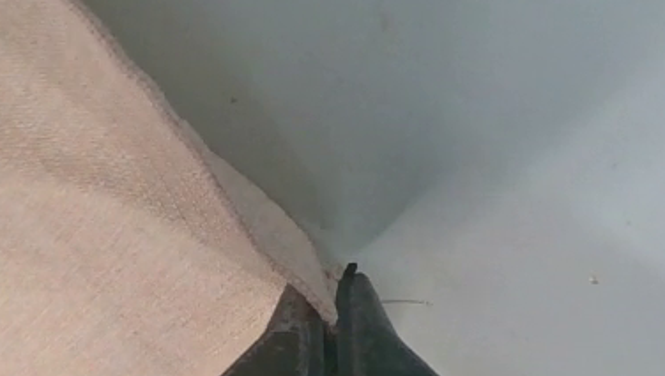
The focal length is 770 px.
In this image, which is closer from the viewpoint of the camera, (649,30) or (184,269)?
(649,30)

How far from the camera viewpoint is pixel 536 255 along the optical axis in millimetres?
147

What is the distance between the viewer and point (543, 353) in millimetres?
161

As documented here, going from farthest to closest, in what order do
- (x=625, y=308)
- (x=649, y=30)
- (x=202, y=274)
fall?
(x=202, y=274) → (x=625, y=308) → (x=649, y=30)

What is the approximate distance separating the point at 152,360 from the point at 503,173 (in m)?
0.10

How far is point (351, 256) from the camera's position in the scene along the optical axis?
0.527 feet

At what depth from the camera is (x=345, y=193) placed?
0.15 meters

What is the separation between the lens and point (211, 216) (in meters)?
0.16

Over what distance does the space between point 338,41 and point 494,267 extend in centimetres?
5.5

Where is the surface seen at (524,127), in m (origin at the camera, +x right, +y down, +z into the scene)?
(0.034, -0.010, 0.133)

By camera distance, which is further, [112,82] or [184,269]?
[184,269]

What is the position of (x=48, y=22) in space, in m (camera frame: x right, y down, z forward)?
(-0.054, -0.032, 0.147)

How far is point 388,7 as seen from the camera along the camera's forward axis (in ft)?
0.42

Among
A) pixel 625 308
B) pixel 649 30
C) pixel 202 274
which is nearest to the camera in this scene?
pixel 649 30

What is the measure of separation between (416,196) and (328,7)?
4.0 centimetres

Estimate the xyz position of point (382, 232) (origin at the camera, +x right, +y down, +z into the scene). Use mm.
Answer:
(10, 9, 155)

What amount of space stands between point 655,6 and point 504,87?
2.7 cm

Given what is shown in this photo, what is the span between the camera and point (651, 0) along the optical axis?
0.380 ft

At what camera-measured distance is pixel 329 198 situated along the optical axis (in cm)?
15.4

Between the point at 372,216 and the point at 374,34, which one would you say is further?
the point at 372,216

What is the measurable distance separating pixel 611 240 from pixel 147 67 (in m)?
0.09

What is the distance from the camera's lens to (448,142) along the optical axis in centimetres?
13.9

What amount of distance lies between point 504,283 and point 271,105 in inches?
2.30
